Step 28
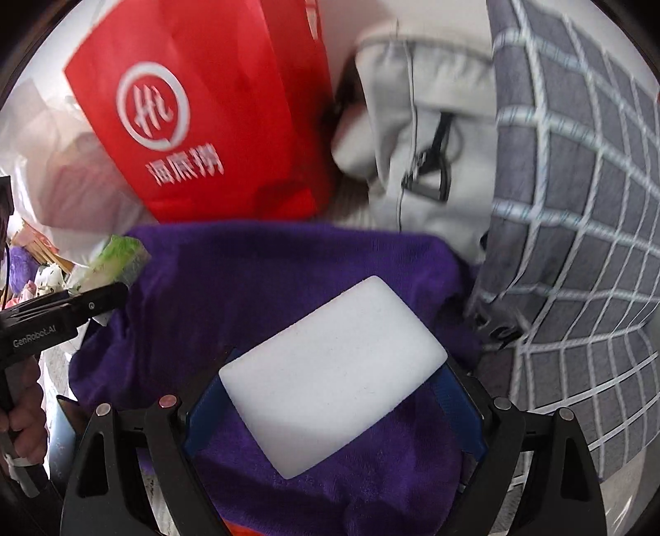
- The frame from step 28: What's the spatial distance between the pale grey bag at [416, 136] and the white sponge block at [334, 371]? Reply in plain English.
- I'd say 0.150 meters.
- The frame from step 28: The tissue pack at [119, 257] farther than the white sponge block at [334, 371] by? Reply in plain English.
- 0.057 meters behind.
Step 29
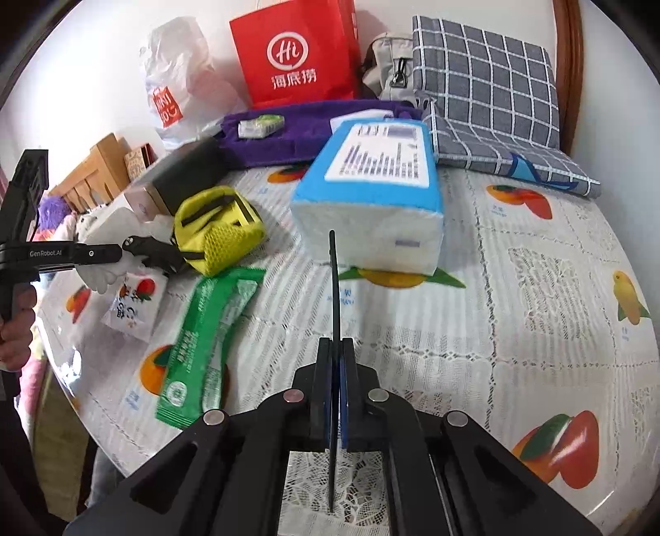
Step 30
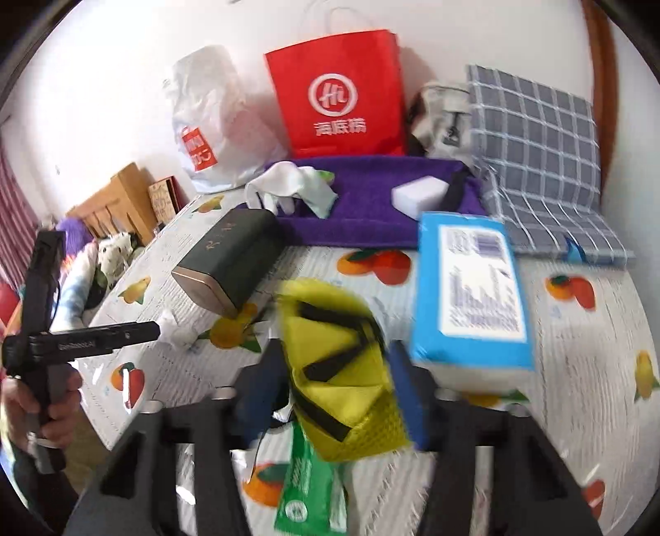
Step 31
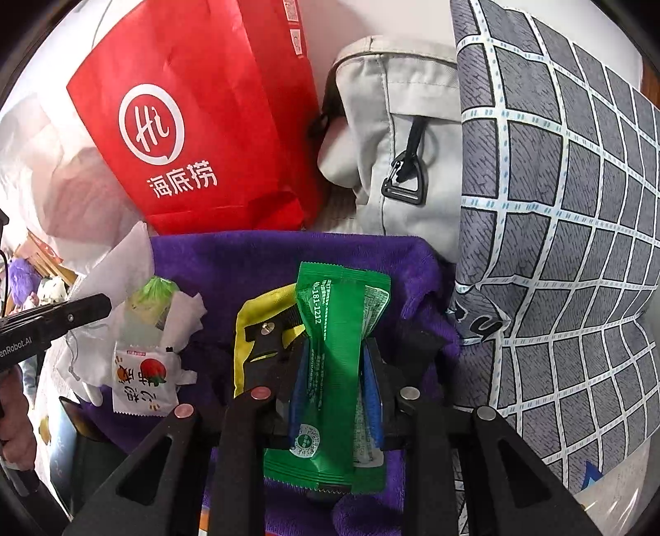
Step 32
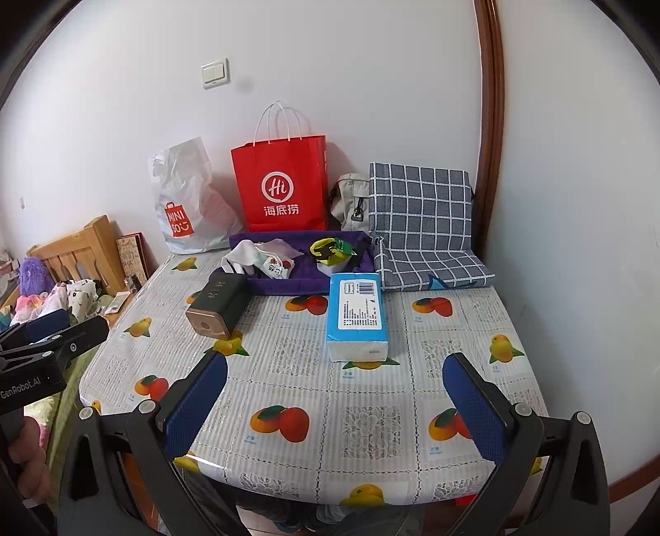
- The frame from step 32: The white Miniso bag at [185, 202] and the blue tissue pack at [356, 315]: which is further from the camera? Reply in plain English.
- I think the white Miniso bag.
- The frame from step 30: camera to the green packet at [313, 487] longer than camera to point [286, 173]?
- no
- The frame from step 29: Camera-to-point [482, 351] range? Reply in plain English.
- Roughly 0.124 meters from the viewpoint.
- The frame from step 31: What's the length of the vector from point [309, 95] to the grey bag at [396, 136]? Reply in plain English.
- It comes to 0.109 meters.
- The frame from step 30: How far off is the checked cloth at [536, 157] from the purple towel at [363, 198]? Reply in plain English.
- It comes to 0.294 meters.
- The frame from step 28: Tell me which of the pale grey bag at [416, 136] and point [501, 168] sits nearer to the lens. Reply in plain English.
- It's point [501, 168].
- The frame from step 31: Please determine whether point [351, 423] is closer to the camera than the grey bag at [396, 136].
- yes
